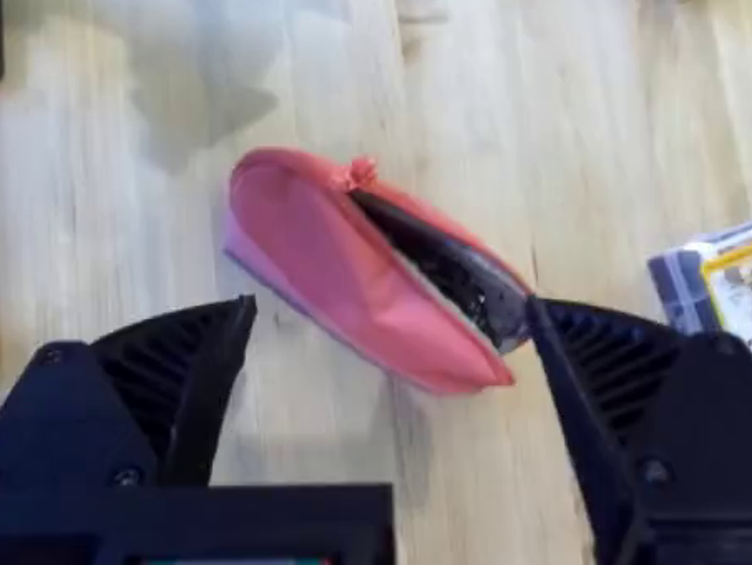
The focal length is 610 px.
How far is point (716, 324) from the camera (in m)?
0.491
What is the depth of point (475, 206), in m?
0.491
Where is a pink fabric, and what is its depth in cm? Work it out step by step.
Location: (306, 240)
Edge pixels: (238, 168), (494, 349)
Size in pixels = sqrt((494 - 238)^2 + (349 - 168)^2) = 314 px
Actual size: about 20.3 cm
Depth = focal length * actual size / size in pixels = 610 * 20.3 / 314 = 39.4 cm
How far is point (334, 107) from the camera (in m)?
0.474
